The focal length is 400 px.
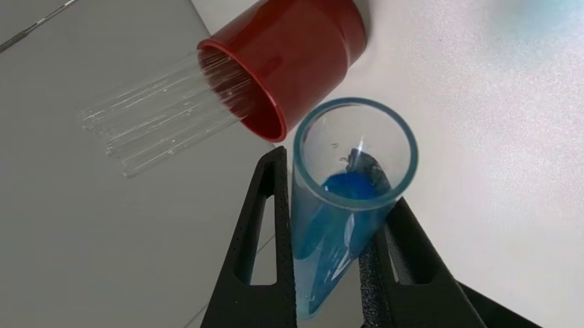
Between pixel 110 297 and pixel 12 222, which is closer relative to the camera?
pixel 12 222

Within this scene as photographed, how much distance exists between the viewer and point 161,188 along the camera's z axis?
49.4cm

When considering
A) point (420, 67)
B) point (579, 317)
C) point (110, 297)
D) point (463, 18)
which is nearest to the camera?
point (463, 18)

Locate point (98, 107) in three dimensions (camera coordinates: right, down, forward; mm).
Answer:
(-203, -59, 418)

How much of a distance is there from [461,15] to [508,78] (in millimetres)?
44

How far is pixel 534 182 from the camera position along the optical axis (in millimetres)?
266

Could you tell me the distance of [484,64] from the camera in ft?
0.758

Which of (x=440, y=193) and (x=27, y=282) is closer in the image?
(x=440, y=193)

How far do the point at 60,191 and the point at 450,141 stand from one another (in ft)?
1.257

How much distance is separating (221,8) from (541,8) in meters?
0.300

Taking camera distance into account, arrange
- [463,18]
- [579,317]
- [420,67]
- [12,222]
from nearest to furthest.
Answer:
[463,18]
[420,67]
[579,317]
[12,222]

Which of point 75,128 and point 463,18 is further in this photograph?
point 75,128

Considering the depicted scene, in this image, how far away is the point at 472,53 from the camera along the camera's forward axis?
23.2 centimetres

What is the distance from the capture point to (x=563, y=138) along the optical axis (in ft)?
0.741

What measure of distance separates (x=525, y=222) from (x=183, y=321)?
47.2 centimetres

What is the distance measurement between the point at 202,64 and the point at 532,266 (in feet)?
1.007

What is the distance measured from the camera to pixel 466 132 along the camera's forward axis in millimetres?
280

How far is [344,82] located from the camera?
34.7 centimetres

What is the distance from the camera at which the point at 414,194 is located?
0.394 m

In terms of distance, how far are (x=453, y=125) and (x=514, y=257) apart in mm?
143

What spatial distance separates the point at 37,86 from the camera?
0.376 m

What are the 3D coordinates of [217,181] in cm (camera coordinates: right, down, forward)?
(-10.2, 2.4, 54.6)

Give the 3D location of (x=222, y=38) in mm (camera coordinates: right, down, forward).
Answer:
(-41, -74, 240)
